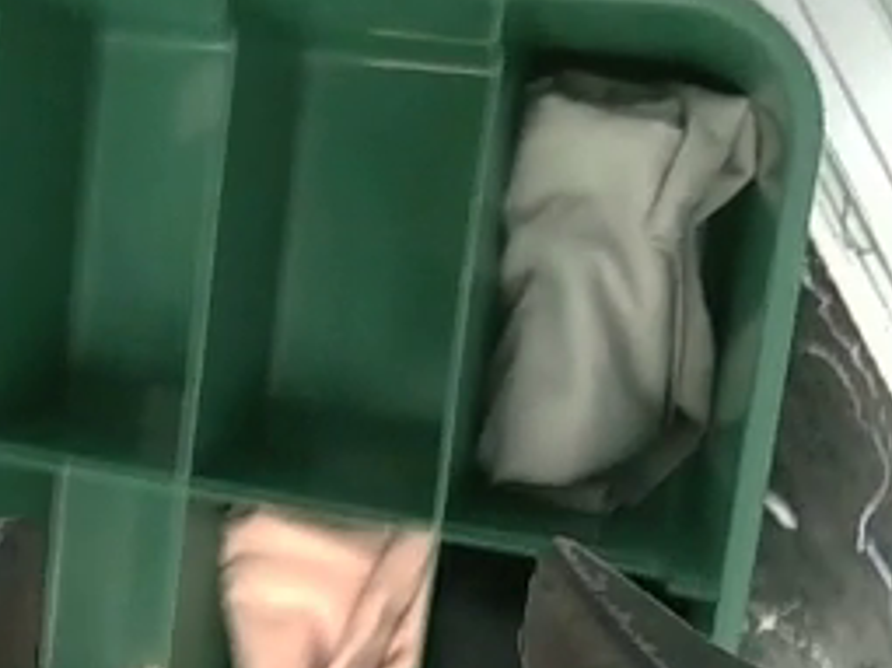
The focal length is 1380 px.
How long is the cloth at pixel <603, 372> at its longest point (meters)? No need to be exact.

0.09 meters

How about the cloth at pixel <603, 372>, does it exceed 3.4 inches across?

No

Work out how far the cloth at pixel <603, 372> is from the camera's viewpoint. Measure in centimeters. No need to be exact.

31 centimeters

